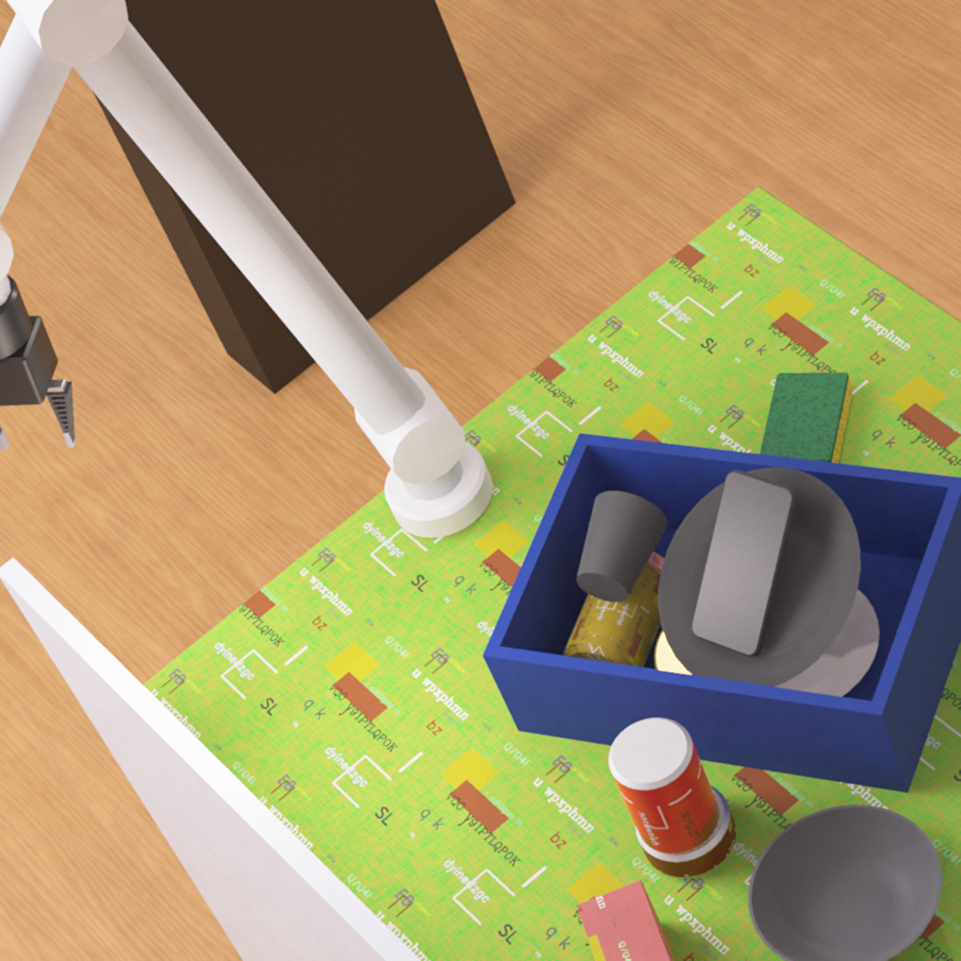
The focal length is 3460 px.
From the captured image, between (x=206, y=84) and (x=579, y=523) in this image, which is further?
(x=206, y=84)

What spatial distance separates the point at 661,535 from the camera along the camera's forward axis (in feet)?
10.401

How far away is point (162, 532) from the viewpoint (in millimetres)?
4321

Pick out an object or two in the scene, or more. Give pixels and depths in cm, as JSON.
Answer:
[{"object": "phone", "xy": [744, 562], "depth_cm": 306.7}, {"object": "can", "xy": [664, 785], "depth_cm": 293.5}]

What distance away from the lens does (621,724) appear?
311.6 cm

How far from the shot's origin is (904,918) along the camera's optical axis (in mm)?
2945

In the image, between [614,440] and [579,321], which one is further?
[579,321]

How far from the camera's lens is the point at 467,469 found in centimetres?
337.0

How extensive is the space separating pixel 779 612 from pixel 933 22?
5.364 ft

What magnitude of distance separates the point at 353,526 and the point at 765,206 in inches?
21.32

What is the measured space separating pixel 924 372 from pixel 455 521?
0.475 metres

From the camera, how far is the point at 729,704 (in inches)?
118.89

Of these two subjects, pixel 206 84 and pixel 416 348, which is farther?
pixel 416 348

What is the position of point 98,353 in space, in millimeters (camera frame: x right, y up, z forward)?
(-504, 168, 4559)

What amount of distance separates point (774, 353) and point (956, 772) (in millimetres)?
547

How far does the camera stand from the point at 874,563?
3.197 m

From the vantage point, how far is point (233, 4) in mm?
4045

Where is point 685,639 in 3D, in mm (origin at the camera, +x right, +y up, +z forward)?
(184, -143, 3106)
